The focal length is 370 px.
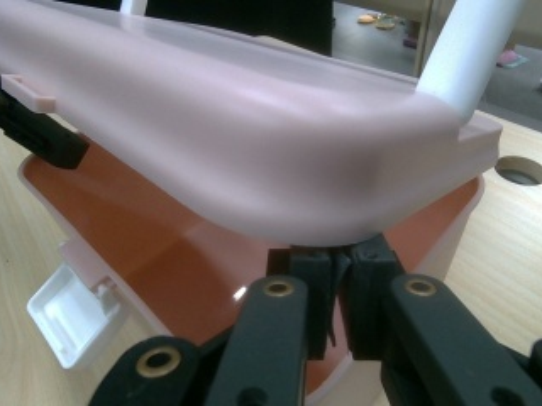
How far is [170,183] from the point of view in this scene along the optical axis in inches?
3.62

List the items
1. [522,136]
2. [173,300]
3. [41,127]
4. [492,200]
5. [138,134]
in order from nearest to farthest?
1. [138,134]
2. [41,127]
3. [173,300]
4. [492,200]
5. [522,136]

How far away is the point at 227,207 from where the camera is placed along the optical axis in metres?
0.081

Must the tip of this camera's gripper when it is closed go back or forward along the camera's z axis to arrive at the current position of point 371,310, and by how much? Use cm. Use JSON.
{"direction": "back", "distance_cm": 3.6}

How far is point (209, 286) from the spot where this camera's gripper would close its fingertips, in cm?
19.7

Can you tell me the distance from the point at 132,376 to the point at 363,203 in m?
0.053

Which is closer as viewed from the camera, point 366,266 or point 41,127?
point 366,266

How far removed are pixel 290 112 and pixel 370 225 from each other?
31 mm

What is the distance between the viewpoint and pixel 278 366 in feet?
0.169

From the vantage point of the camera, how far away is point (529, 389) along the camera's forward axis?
4.5cm

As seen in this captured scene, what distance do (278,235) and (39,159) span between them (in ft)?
0.683

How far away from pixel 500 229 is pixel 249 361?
0.325 metres

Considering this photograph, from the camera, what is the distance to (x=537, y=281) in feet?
0.873

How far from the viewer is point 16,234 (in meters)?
0.365

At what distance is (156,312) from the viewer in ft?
0.904

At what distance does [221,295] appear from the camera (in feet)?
0.928

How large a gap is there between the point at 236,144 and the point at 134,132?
0.036 meters

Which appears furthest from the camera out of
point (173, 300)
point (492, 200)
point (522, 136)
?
point (522, 136)

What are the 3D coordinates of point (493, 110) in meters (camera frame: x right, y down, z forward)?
(0.983, -0.408, 1.560)

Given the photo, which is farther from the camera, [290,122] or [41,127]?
[41,127]

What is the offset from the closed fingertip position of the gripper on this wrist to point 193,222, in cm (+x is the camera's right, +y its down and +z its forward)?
(-8.4, 1.1, 22.1)

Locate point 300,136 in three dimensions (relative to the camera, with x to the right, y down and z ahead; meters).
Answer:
(0.006, -0.013, 0.071)

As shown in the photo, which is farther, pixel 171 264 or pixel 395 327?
pixel 171 264

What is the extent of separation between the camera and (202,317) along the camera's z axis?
0.884ft

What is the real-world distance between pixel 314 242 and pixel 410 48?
2.479m

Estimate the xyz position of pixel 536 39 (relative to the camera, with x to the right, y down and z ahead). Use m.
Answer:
(0.951, -0.587, 1.255)

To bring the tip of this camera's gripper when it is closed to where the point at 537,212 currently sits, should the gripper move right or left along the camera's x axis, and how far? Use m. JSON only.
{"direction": "right", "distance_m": 0.226}
